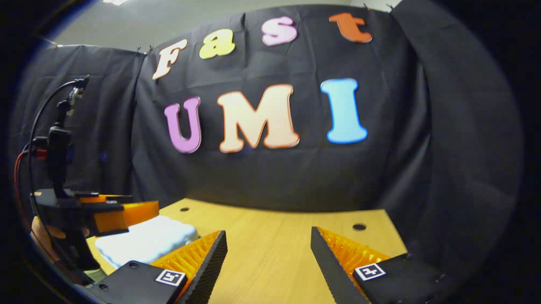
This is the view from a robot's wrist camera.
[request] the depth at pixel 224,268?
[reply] The camera is 0.391 m from pixel 224,268.
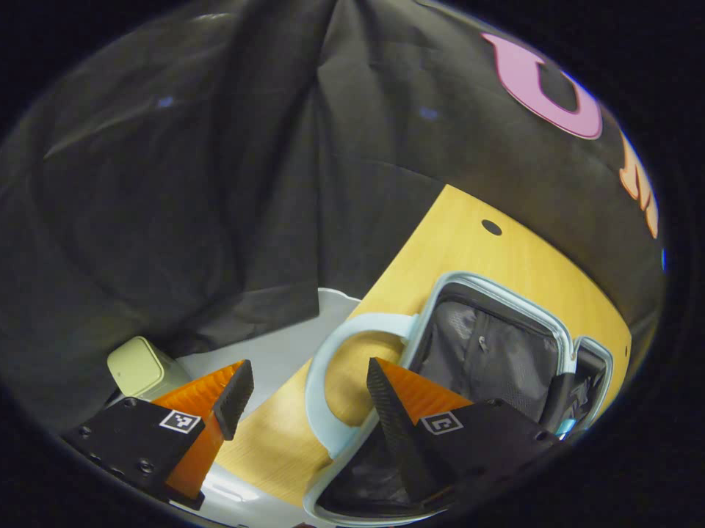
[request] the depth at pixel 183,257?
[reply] The camera is 0.420 m from pixel 183,257.
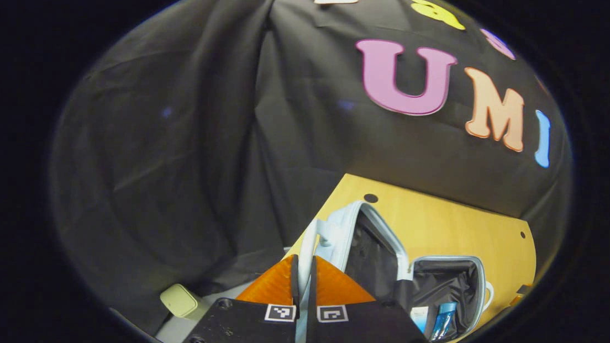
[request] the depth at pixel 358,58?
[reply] The camera is 0.461 m from pixel 358,58.
